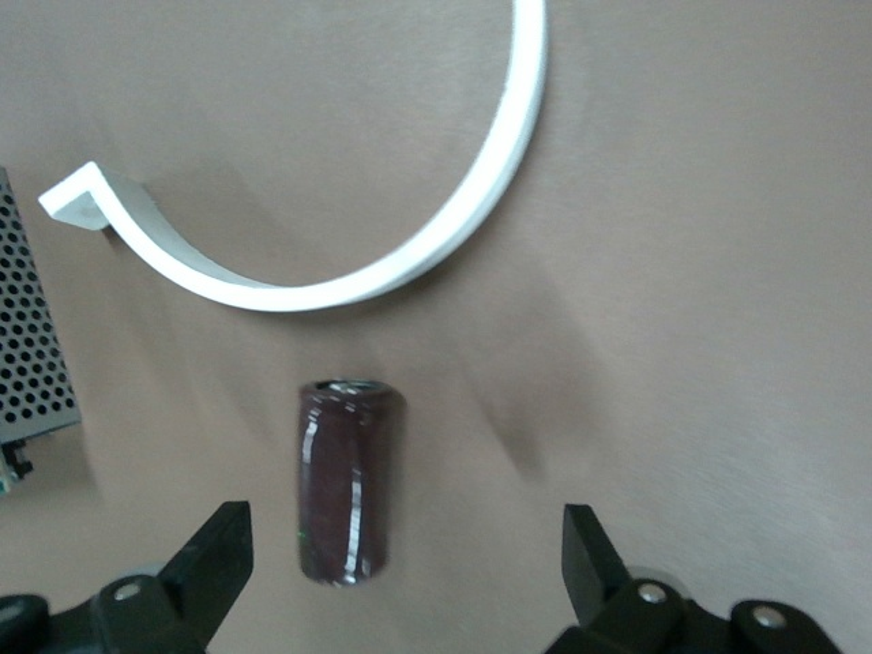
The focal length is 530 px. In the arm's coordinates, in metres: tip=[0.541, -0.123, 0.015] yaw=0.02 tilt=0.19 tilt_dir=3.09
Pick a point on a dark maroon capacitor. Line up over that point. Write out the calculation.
Dark maroon capacitor: at (349, 416)
Spot straight below the gripper: (423, 504)
Gap right in the image ≈ -0.017 m
Gap up in the image ≈ 0.036 m
Image right, in the arm's axes = (cos(yaw), sin(yaw)) = (cos(0.02), sin(0.02)) = (1.000, 0.020)
Image up, in the arm's axes = (-sin(yaw), cos(yaw)) = (-0.020, 1.000)
Move = gap right × image right + gap up × image up = -0.017 × (1.000, 0.020) + 0.036 × (-0.020, 1.000) = (-0.018, 0.036) m
Target = tip + move = (0.541, -0.123) + (-0.018, 0.036) = (0.523, -0.087) m
Length of the move = √((-0.018)² + 0.036²) = 0.040 m
Lined up already (within 0.02 m)? 0.040 ≥ 0.02, so no
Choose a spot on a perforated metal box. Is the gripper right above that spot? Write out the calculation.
Perforated metal box: at (37, 401)
Spot straight below the gripper: (423, 504)
Gap right in the image ≈ -0.145 m
Gap up in the image ≈ 0.037 m
Image right, in the arm's axes = (cos(yaw), sin(yaw)) = (cos(0.02), sin(0.02)) = (1.000, 0.020)
Image up, in the arm's axes = (-sin(yaw), cos(yaw)) = (-0.020, 1.000)
Move = gap right × image right + gap up × image up = -0.145 × (1.000, 0.020) + 0.037 × (-0.020, 1.000) = (-0.146, 0.034) m
Target = tip + move = (0.541, -0.123) + (-0.146, 0.034) = (0.395, -0.089) m
Length of the move = √((-0.146)² + 0.034²) = 0.150 m
Lined up (within 0.02 m)? 0.150 ≥ 0.02, so no
